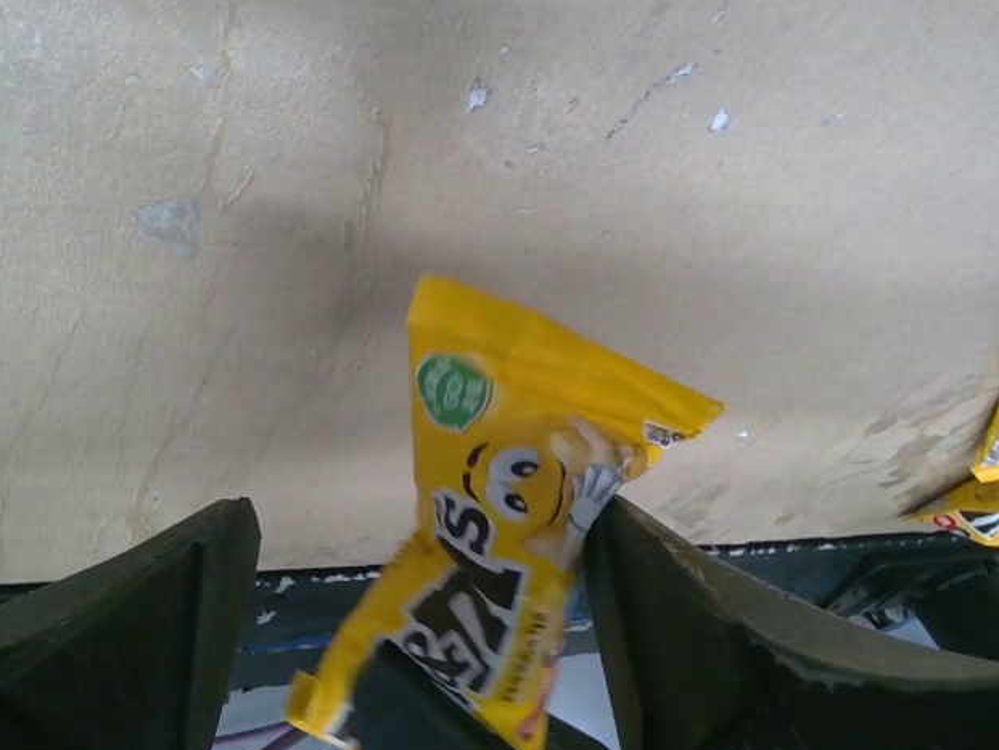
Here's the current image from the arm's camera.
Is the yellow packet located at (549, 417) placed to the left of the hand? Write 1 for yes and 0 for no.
0

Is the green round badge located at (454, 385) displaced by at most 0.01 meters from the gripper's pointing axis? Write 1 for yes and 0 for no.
0

